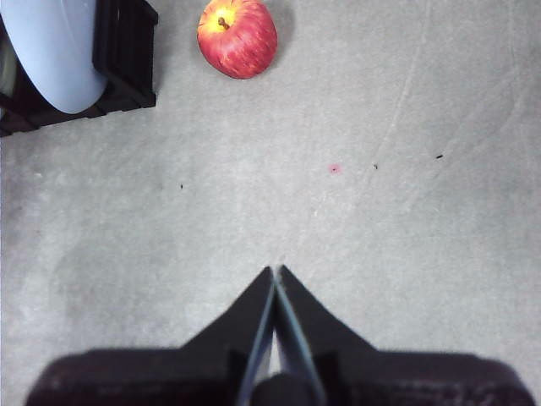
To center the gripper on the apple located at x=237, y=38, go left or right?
Left
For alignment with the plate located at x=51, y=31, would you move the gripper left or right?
Left
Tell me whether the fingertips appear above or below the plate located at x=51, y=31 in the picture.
Below
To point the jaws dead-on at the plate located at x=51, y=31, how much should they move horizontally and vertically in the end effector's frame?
7.0 inches left, 3.5 inches up
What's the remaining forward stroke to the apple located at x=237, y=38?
10.3 inches
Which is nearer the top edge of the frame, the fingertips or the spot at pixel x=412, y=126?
The spot at pixel x=412, y=126
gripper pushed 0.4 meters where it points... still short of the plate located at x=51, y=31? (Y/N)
N
